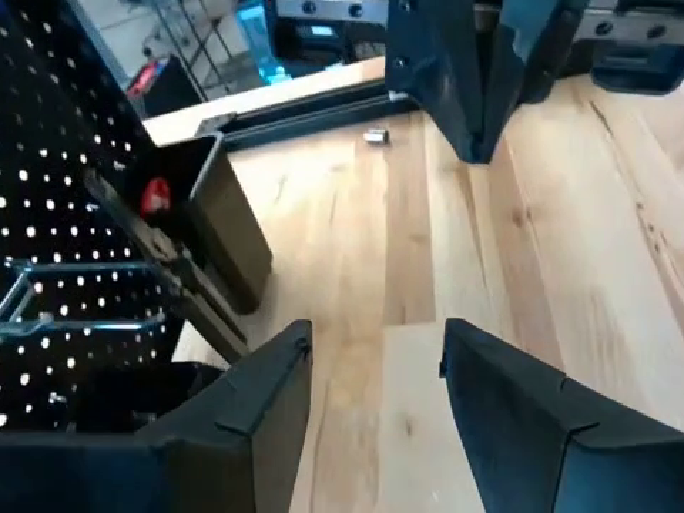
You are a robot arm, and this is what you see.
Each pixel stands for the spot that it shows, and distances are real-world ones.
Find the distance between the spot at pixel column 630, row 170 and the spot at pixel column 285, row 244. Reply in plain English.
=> Best guess: 34.1 cm.
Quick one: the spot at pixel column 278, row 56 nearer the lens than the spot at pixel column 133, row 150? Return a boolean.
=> True
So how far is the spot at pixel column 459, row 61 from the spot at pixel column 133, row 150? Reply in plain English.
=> Close to 31.4 cm.
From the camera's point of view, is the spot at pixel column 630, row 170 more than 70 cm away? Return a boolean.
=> False
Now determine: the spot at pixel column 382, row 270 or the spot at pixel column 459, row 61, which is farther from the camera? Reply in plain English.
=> The spot at pixel column 382, row 270 is further away.
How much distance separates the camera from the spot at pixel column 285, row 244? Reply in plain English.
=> 49.8 cm from the camera.
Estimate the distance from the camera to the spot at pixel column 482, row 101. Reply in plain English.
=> Roughly 14.9 cm from the viewpoint.
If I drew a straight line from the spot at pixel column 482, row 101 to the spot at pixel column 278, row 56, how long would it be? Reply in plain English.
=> roughly 11.1 cm
